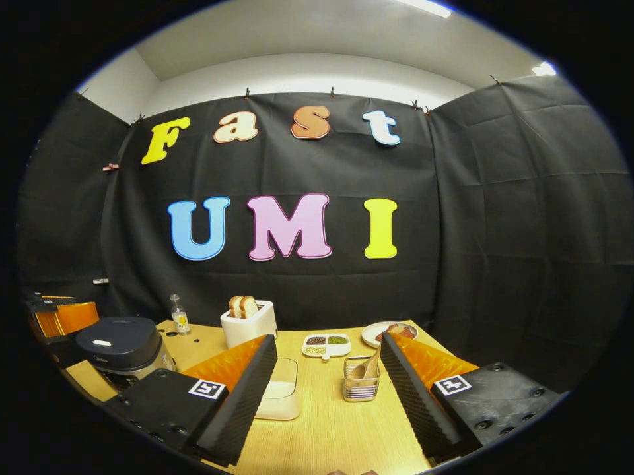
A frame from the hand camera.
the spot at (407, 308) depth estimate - 987 mm
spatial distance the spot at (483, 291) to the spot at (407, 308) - 426 mm
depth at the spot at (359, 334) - 719 mm
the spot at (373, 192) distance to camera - 1024 mm
